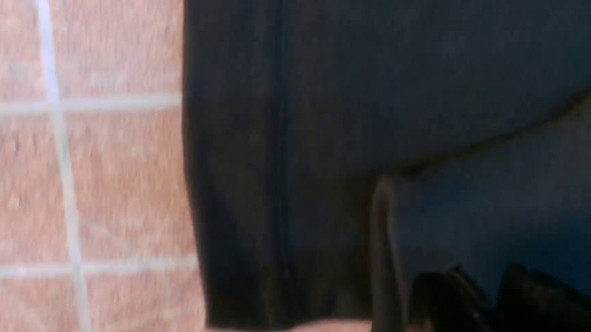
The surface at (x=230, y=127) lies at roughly 14.1 centimetres from the camera.
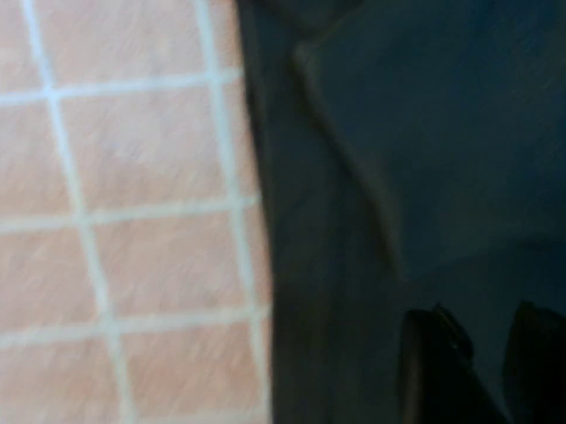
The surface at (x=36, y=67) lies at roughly 15.5 centimetres from the camera.
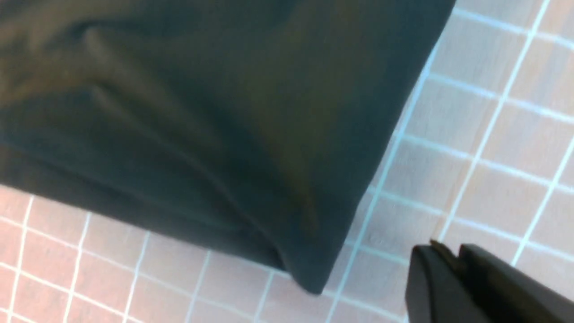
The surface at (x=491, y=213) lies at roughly 26.1 centimetres from the camera.
